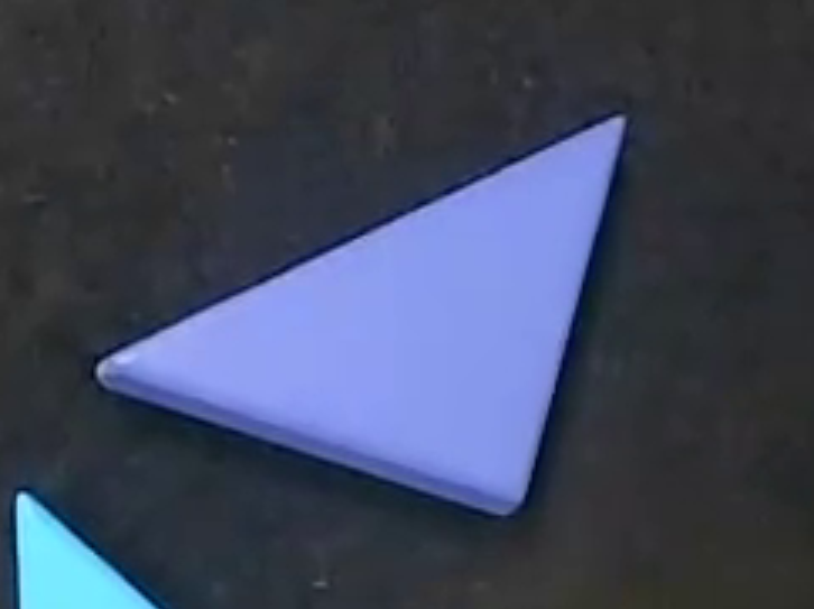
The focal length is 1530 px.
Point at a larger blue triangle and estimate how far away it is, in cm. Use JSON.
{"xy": [395, 358], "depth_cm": 16.5}
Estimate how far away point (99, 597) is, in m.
0.156
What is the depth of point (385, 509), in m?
0.169
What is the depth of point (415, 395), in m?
0.164
